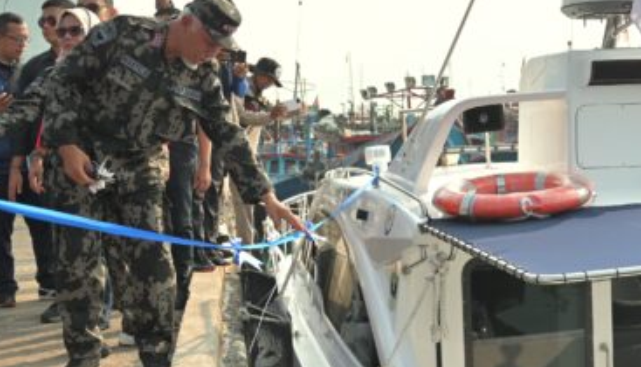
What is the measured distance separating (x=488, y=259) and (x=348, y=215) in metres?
1.71

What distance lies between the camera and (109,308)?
520 cm

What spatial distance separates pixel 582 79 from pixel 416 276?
4.19 feet

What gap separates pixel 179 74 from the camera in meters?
3.93

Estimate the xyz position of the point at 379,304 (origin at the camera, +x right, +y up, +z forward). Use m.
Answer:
(0.27, -0.55, 3.71)

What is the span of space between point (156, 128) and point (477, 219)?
162 cm

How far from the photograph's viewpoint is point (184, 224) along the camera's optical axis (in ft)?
17.8

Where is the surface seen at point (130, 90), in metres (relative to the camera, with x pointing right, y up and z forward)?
(-0.87, 0.43, 3.87)

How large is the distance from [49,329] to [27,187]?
3.80 feet

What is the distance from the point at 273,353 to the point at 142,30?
176 cm

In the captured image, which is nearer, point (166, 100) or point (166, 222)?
point (166, 100)

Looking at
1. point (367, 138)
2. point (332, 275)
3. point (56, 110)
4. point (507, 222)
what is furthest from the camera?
point (367, 138)

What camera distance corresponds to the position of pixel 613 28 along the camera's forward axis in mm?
4308

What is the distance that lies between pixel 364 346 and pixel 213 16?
1.75m

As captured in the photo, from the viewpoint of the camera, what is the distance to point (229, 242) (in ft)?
21.2

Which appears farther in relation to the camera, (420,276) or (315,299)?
(315,299)

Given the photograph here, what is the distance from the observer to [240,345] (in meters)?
4.64

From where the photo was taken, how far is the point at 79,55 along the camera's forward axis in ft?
12.6

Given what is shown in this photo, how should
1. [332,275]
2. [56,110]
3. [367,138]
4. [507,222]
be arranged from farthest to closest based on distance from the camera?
[367,138] → [332,275] → [56,110] → [507,222]

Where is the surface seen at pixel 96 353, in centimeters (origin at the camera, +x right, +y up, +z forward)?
(-103, -79, 395)

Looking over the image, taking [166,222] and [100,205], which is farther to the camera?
[166,222]

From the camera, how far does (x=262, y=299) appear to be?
17.1ft

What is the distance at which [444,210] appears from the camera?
10.8ft
